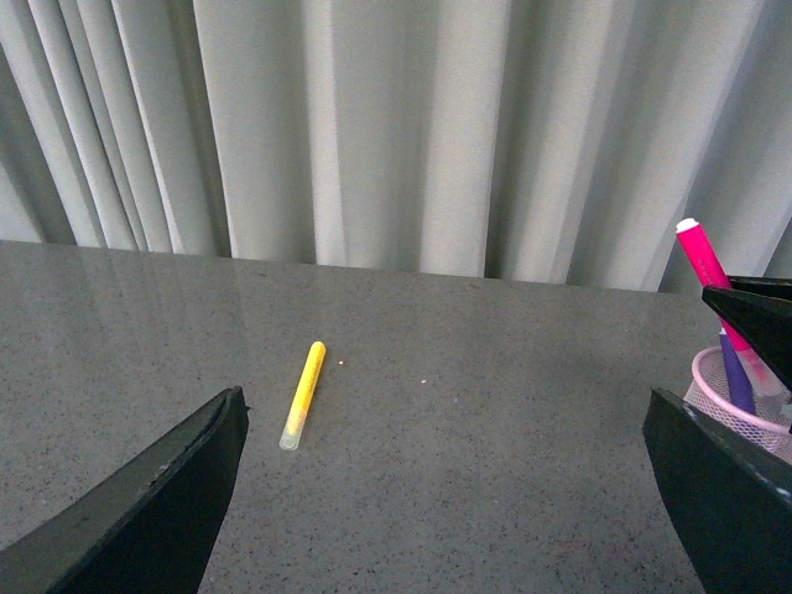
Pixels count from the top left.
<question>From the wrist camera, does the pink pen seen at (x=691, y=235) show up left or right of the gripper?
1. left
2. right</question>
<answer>2</answer>
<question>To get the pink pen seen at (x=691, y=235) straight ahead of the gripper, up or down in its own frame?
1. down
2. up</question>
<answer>1</answer>
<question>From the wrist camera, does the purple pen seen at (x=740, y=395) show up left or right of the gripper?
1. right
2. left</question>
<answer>1</answer>
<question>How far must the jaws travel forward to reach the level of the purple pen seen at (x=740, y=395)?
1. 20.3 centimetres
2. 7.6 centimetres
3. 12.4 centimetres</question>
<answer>1</answer>
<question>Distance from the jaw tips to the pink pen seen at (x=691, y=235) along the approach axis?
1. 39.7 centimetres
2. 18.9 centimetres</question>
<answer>2</answer>
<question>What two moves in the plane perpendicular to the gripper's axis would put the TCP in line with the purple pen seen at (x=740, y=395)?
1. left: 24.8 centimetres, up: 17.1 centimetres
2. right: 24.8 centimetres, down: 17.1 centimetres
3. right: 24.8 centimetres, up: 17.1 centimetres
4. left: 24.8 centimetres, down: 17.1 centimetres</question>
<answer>2</answer>
